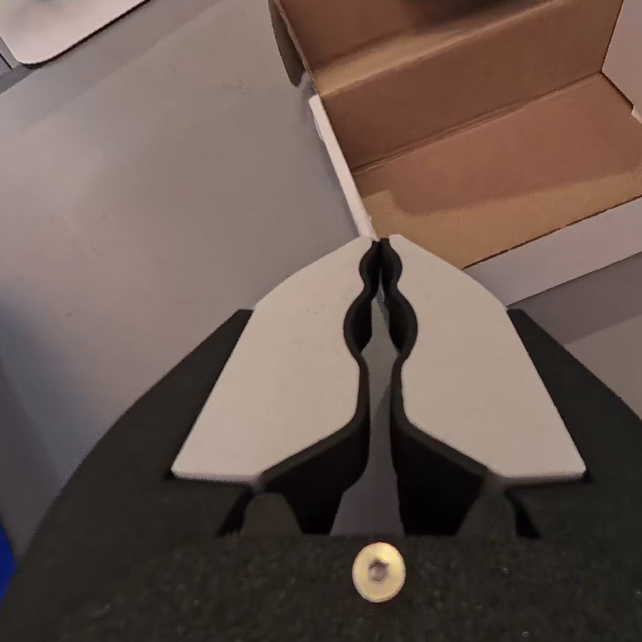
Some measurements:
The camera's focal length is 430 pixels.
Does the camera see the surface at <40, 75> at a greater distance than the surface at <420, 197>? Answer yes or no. Yes.
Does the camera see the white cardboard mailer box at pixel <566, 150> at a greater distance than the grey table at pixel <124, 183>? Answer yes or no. No.
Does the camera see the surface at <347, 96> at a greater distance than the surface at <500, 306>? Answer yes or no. Yes.
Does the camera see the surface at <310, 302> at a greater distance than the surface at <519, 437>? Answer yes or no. Yes.
